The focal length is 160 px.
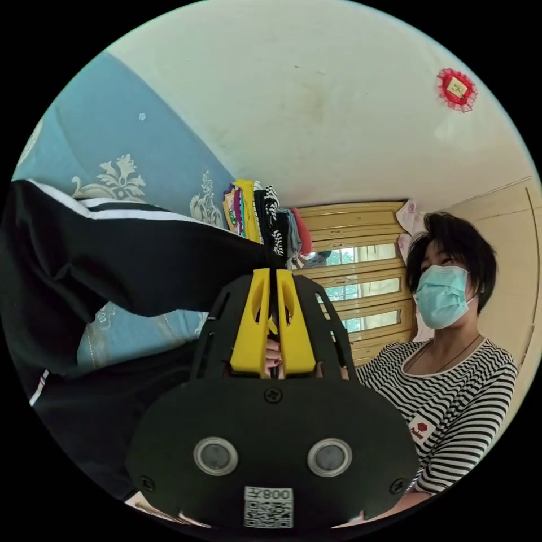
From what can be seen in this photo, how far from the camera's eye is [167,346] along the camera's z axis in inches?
16.23

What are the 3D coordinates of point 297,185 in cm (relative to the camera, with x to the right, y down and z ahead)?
(24.6, -91.8, 145.4)

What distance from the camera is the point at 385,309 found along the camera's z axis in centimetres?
197.8

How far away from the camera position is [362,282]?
2018mm

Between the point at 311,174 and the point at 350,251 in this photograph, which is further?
the point at 350,251

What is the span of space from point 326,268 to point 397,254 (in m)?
1.116

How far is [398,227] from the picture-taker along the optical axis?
177.6 centimetres

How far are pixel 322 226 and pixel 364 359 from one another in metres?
2.136

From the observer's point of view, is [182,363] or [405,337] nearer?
[182,363]

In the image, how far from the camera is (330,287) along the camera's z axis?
6.908 feet

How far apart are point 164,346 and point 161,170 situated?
0.601 metres

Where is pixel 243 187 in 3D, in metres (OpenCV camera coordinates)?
(-0.179, -0.528, 0.852)

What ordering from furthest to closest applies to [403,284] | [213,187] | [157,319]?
[403,284] > [213,187] > [157,319]

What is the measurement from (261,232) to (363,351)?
234.4cm

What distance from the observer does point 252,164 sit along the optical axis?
100.3cm

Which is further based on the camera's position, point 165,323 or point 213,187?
point 213,187

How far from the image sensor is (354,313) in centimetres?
206.9

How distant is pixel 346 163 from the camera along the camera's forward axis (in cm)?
104.6

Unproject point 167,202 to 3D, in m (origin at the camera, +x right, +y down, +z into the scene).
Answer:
(-0.381, -0.266, 0.464)

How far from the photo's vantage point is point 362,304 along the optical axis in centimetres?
204.3

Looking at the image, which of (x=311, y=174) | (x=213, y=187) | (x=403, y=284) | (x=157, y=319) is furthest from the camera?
(x=403, y=284)

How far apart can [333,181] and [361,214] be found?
31.46 inches

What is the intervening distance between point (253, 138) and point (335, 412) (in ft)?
3.656
